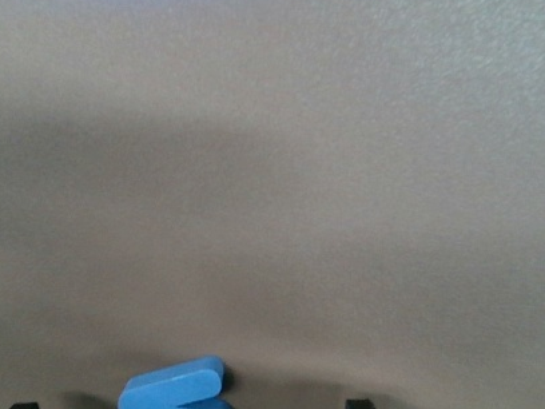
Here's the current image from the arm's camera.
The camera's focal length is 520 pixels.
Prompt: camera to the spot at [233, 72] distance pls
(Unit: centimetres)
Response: 13.6

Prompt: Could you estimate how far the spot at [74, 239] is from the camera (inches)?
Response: 5.7

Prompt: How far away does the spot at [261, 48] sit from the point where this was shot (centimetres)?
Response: 13.5

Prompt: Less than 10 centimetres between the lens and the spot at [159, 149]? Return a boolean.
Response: false

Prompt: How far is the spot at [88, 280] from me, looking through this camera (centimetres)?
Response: 14.7

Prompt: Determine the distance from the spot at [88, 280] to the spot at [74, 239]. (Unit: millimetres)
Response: 13

